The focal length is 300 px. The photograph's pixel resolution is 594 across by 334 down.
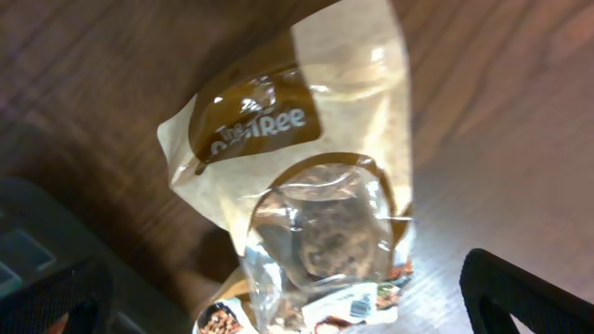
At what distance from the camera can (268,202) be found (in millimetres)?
146

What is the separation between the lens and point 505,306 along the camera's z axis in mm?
75

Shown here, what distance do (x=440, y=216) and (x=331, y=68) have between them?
13.3 cm

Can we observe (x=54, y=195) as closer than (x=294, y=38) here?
No

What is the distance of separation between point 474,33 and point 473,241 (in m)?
0.137

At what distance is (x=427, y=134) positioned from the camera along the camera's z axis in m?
0.192

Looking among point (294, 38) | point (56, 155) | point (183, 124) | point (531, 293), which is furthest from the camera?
point (56, 155)

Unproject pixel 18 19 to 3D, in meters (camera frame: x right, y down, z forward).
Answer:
(-0.166, -0.087, 0.180)

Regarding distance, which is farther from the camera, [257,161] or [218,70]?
[218,70]

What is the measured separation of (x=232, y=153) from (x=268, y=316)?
102 millimetres

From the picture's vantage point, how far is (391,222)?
0.171 meters

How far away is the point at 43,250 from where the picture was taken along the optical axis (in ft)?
0.535

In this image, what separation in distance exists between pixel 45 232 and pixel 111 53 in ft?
0.372

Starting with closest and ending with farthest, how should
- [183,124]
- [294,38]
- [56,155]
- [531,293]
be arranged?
[531,293] < [294,38] < [183,124] < [56,155]

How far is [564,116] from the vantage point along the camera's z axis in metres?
0.188

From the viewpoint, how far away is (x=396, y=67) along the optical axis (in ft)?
0.445

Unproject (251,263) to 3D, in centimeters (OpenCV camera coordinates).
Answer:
(-2.3, 5.2, 15.9)

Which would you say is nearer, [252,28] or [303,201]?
[303,201]

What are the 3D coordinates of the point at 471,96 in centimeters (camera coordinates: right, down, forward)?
(11.0, -4.3, 18.6)

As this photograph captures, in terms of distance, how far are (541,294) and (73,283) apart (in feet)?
0.364

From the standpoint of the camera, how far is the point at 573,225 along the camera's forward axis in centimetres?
20.5

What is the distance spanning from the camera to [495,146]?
193mm
